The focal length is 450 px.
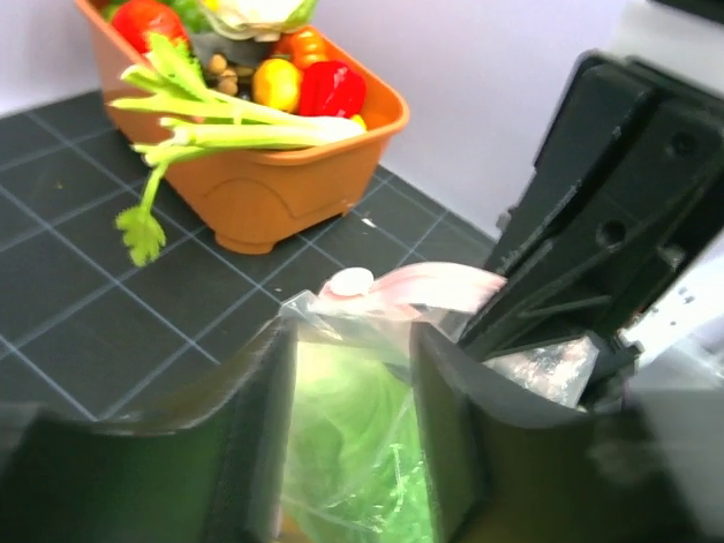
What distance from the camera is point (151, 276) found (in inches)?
19.43

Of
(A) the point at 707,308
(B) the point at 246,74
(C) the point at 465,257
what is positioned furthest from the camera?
(C) the point at 465,257

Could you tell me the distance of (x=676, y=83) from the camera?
0.484 feet

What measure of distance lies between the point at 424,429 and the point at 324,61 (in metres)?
0.54

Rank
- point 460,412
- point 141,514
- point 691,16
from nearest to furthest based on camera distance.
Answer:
point 141,514 → point 460,412 → point 691,16

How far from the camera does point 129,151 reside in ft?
1.99

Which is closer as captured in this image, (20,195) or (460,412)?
(460,412)

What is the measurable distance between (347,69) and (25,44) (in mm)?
409

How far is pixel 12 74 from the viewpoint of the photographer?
576 millimetres

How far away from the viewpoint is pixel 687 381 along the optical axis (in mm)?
646

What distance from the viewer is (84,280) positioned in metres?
0.47

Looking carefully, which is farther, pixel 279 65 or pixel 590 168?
pixel 279 65

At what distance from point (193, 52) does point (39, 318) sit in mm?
331

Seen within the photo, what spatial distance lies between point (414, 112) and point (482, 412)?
0.72 metres

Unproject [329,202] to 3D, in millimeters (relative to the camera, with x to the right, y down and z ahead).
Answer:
(-41, -86, 565)

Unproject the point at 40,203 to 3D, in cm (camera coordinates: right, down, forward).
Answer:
(-36.4, -7.7, 50.9)

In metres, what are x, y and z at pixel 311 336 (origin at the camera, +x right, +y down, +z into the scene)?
(-0.017, 0.022, 0.155)

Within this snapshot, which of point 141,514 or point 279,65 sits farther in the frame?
point 279,65

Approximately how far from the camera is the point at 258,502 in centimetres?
9.4

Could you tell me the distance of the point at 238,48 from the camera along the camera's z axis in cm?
58.0

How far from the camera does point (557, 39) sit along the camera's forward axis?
579mm

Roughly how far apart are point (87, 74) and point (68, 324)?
1.397 ft

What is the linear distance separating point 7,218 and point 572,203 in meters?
0.56
